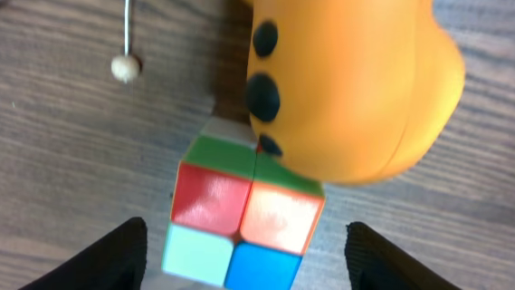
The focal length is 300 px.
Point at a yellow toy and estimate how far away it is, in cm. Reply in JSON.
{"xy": [357, 71], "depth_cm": 6.7}
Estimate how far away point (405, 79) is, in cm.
6.9
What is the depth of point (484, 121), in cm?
13.1
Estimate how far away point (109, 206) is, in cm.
16.4
